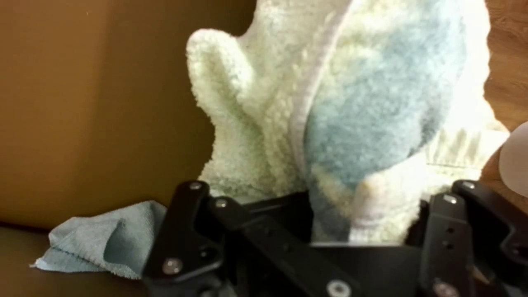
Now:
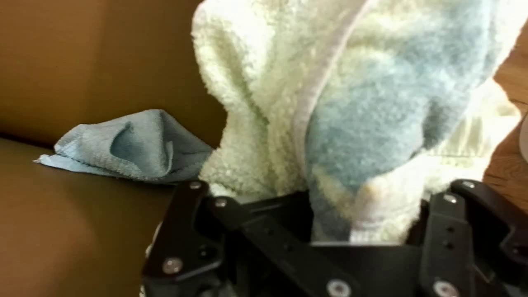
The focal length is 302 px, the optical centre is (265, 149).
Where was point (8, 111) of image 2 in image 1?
[1, 208]
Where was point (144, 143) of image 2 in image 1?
[136, 239]
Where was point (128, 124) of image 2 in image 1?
[120, 222]
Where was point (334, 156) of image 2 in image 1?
moved
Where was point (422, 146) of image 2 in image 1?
moved
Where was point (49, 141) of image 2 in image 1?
[43, 226]
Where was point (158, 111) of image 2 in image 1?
[148, 204]
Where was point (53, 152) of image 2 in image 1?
[48, 243]
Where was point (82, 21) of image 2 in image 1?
[71, 124]
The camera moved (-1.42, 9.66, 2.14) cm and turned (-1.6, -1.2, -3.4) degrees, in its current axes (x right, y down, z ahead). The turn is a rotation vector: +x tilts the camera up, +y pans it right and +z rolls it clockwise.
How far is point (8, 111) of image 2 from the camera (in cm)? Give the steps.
In image 1: (1, 208)
Lens distortion: small
Without the rotation = (1, 208) rotated by (1.6, 1.2, 3.4) degrees = (10, 183)
Shift in y = 183 - 111 = 72 px
Pixels from centre = 183 - 149 = 34 px
Depth = (focal length × move down - pixels from centre × move ahead) / shift = (302 × 9.66 - 34 × 2.14) / 72 = (2917.32 - 72.76) / 72 = 2844.56 / 72 = 39.5 cm
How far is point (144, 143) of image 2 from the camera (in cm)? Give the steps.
In image 1: (136, 239)
Lens distortion: small
Without the rotation = (136, 239) rotated by (1.6, 1.2, 3.4) degrees = (140, 222)
Shift in y = 222 - 143 = 79 px
Pixels from centre = 222 - 149 = 73 px
Depth = (focal length × move down - pixels from centre × move ahead) / shift = (302 × 9.66 - 73 × 2.14) / 79 = (2917.32 - 156.22) / 79 = 2761.1 / 79 = 35.0 cm
